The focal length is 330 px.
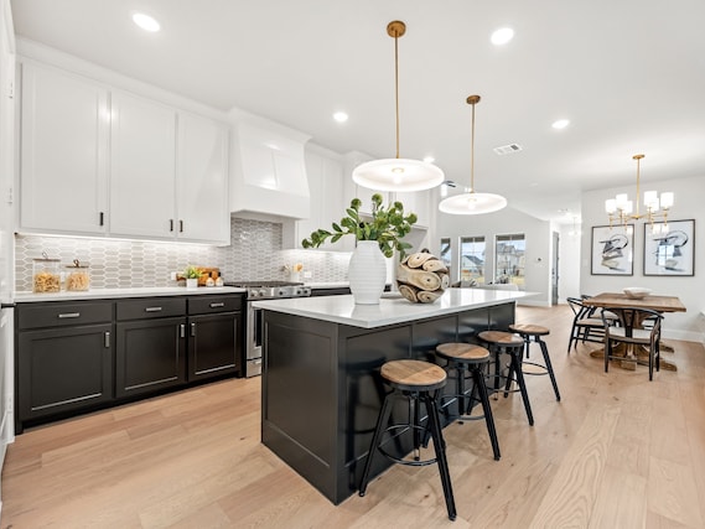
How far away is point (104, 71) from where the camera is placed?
2.84 m

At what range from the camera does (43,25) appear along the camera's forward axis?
2379mm

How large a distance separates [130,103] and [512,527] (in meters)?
3.99

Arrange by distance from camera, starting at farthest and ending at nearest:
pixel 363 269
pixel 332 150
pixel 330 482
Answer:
pixel 332 150 → pixel 363 269 → pixel 330 482

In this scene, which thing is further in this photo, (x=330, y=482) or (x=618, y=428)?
(x=618, y=428)

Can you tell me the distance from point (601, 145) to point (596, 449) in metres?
3.66

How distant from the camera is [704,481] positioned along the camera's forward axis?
1703 millimetres

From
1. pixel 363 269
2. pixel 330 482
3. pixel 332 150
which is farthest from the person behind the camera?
pixel 332 150

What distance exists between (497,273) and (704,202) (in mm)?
6005

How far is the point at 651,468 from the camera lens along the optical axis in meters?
1.81

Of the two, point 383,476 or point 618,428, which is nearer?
point 383,476

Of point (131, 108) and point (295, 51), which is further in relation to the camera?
point (131, 108)

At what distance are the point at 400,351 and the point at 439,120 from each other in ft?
8.85

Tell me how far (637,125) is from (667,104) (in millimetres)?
452

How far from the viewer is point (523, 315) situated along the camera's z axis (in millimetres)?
8033

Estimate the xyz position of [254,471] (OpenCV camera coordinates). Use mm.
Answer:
(-535, 1141, 1877)

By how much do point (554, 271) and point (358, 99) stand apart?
9.81 m

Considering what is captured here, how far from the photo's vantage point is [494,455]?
194cm

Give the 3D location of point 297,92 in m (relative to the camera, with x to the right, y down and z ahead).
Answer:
(-0.50, -1.59, 3.12)

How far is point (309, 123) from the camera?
3.76 metres

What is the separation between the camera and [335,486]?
159 cm

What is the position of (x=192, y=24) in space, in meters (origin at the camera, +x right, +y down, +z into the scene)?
(-1.06, -1.61, 2.29)

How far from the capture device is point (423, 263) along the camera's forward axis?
2118 millimetres
